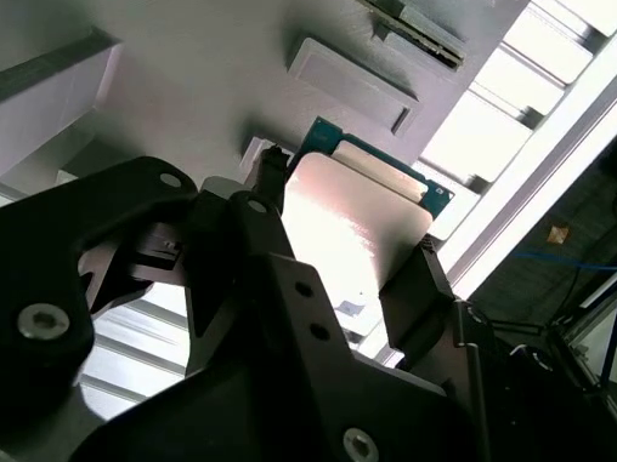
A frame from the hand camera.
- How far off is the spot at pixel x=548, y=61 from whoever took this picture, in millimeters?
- approximately 218 millimeters
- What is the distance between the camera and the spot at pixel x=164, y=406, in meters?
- approximately 0.065 meters
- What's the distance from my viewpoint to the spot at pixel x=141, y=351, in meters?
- approximately 0.283 meters
